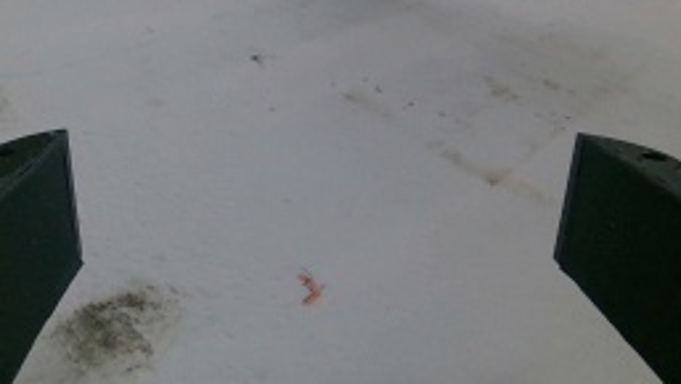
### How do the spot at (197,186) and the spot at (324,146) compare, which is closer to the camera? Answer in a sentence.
Between the spot at (197,186) and the spot at (324,146), the one that comes first in depth is the spot at (197,186).

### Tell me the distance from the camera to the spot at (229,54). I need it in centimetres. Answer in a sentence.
Along the camera's viewing axis, the spot at (229,54) is 26.8 cm out.

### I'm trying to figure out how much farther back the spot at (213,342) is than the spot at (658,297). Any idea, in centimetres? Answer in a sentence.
Subtracting the depth of the spot at (658,297) from that of the spot at (213,342) gives 5.8 cm.

